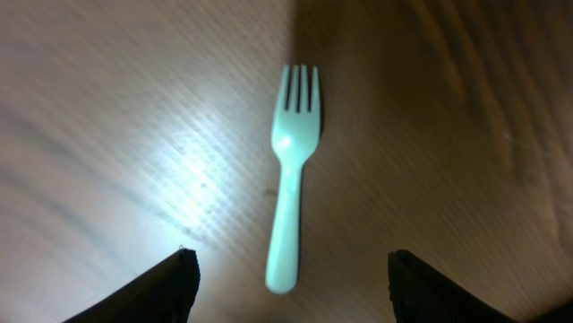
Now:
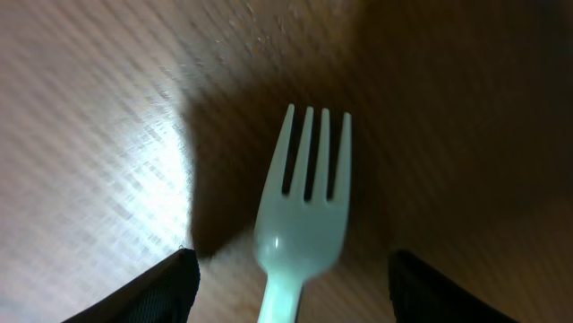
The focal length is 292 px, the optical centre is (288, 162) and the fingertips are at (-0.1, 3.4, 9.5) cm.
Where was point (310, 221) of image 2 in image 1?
[299, 123]
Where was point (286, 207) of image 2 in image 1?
[287, 118]
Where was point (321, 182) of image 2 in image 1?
[304, 104]
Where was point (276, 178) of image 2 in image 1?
[281, 104]
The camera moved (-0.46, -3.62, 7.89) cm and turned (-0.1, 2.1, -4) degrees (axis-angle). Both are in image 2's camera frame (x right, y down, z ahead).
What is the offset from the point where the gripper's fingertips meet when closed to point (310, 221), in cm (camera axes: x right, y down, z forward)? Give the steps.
Match in image 1: (299, 123)
Lens distortion: small
Corrected for the turn = (299, 123) rotated by (0.1, -2.1, 4) degrees = (291, 123)
Parallax in y = 123 - 221 = -98 px
Pixels from centre = 123 - 162 = -39 px
Depth = (focal length * move down - pixels from centre * move ahead) / parallax = (292 * (-3.62) - (-39) * 7.89) / (-98) = (-1057.04 - (-307.71)) / (-98) = -749.33 / (-98) = 7.6 cm
Right of the camera = (x - centre x) * depth / focal length = (310 - 288) * 7.6 / 292 = 0.6 cm
Down from the camera = (y - centre y) * depth / focal length = (221 - 162) * 7.6 / 292 = 1.5 cm
From the fingertips = (right, down, depth) - fingertips = (0.6, 1.5, 7.6) - (-0.1, 3.4, 9.5) = (0.7, -1.9, -1.9) cm
Is that point where the fingertips would close? no
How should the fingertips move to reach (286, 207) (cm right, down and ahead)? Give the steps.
Match in image 1: (287, 118)
Lens distortion: small
Corrected for the turn = (287, 118) rotated by (0.1, -2.1, 4) degrees = (279, 117)
Parallax in y = 117 - 207 = -90 px
Pixels from centre = 117 - 162 = -45 px
Depth = (focal length * move down - pixels from centre * move ahead) / parallax = (292 * (-3.62) - (-45) * 7.89) / (-90) = (-1057.04 - (-355.05)) / (-90) = -701.99 / (-90) = 7.8 cm
Right of the camera = (x - centre x) * depth / focal length = (286 - 288) * 7.8 / 292 = -0.1 cm
Down from the camera = (y - centre y) * depth / focal length = (207 - 162) * 7.8 / 292 = 1.2 cm
From the fingertips = (right, down, depth) - fingertips = (-0.1, 1.2, 7.8) - (-0.1, 3.4, 9.5) = (0.0, -2.2, -1.7) cm
Is that point where the fingertips would close? no
